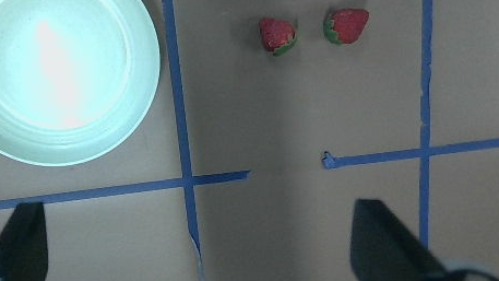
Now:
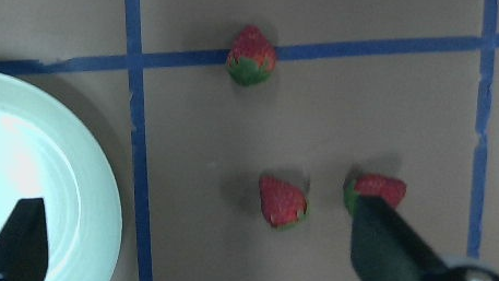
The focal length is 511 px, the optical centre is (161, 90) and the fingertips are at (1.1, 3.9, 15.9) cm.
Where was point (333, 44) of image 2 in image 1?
out of view
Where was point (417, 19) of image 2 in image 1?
out of view
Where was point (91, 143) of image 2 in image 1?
[134, 0]
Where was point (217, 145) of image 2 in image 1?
out of view
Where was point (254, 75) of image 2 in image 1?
out of view
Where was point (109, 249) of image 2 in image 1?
[151, 80]
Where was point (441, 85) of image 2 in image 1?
out of view
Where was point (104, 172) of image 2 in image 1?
[145, 22]
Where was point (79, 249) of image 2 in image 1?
[128, 82]
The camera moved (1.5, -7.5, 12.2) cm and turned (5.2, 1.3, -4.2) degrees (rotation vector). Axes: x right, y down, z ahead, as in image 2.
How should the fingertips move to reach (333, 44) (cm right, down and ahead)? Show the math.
Same point in image 1: out of view, so can't triangulate
Depth by eye ≈ 34.0 cm
Right of the camera = (x - centre x) · depth / focal length = (333 - 161) · 34.0 / 511 = 11.4 cm
Down from the camera = (y - centre y) · depth / focal length = (44 - 90) · 34.0 / 511 = -3.1 cm
Offset = (right, down, depth) - fingertips = (11.4, -3.1, 34.0) - (1.1, 3.9, 15.9) = (10.3, -7.0, 18.1) cm
Would closing now pinch that exact spot? no
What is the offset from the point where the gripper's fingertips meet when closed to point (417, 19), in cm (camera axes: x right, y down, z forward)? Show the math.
Same point in image 1: out of view, so can't triangulate
Depth by eye ≈ 33.9 cm
Right of the camera = (x - centre x) · depth / focal length = (417 - 161) · 33.9 / 511 = 17.0 cm
Down from the camera = (y - centre y) · depth / focal length = (19 - 90) · 33.9 / 511 = -4.7 cm
Offset = (right, down, depth) - fingertips = (17.0, -4.7, 33.9) - (1.1, 3.9, 15.9) = (15.9, -8.6, 18.0) cm
Would closing now pinch that exact spot? no
